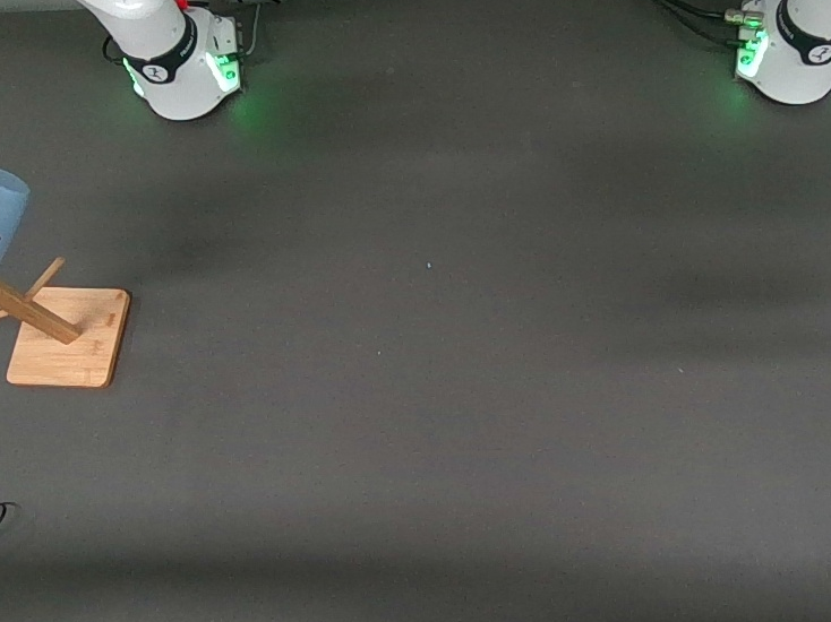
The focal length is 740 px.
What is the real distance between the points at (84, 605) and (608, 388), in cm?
78.0
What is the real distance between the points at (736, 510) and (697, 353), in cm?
22.8
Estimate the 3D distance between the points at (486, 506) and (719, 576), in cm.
32.1
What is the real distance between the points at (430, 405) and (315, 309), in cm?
23.7
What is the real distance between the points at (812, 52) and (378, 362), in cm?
80.8
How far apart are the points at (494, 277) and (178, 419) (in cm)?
51.3
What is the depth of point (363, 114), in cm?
125.4
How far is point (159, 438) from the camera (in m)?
1.068
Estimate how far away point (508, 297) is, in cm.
113.0
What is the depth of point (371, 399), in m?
1.083
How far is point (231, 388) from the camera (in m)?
1.094
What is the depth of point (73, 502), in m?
1.039
